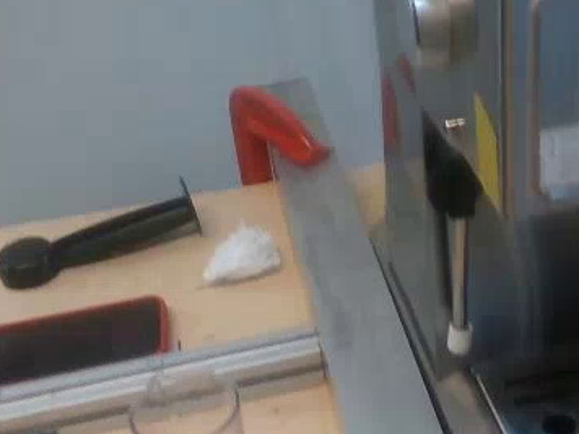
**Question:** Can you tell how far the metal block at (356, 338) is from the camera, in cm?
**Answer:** Roughly 58.6 centimeters.

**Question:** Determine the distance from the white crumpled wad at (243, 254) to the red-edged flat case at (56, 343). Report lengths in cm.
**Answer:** Roughly 14.5 centimeters.

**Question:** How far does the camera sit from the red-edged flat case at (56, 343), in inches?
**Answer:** Roughly 26.9 inches.

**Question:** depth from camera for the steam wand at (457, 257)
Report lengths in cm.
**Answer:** Roughly 49.4 centimeters.

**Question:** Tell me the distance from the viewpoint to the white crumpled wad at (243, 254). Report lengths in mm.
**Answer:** Roughly 736 millimeters.

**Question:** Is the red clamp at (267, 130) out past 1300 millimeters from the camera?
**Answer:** No.

